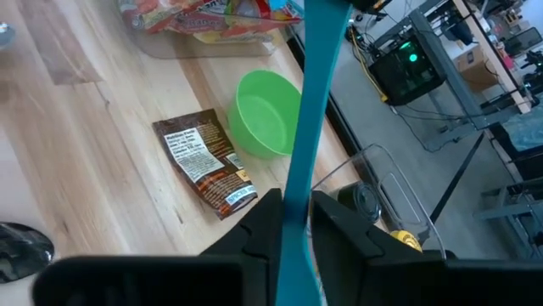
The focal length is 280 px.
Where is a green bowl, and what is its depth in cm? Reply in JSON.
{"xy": [266, 114], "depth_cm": 39.2}
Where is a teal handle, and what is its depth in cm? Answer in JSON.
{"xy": [299, 189], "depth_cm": 9.3}
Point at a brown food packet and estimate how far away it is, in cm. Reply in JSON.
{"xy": [204, 163], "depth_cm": 29.6}
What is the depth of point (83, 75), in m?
0.27
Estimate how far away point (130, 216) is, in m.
0.24
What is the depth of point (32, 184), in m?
0.21
